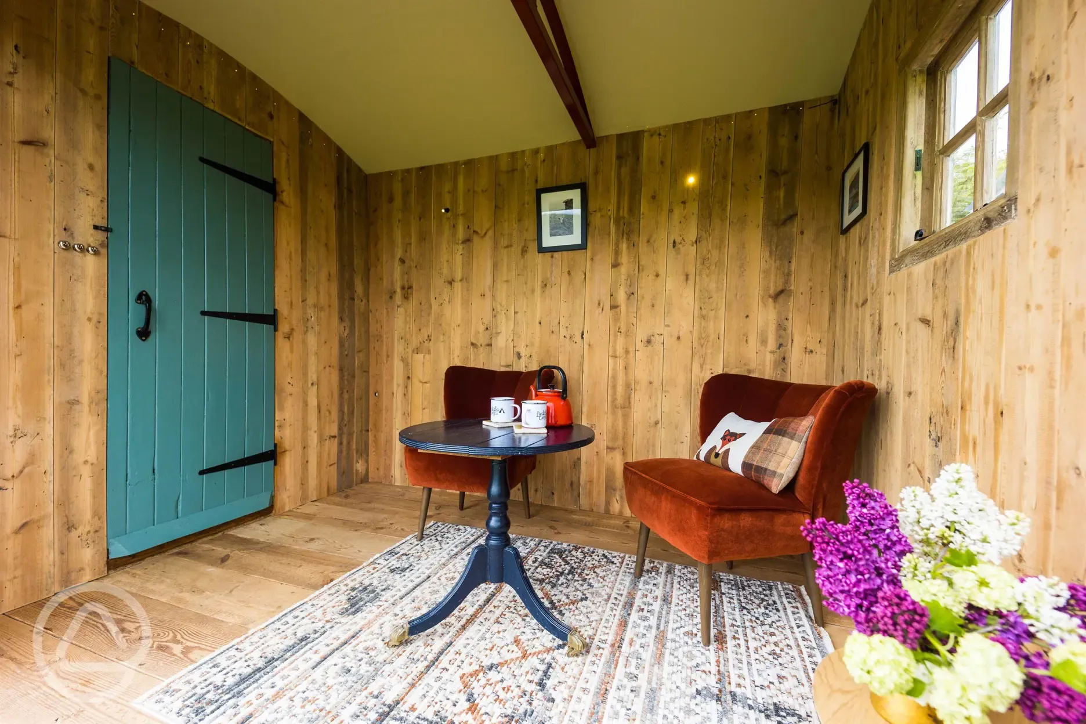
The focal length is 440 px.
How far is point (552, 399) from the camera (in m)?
1.78
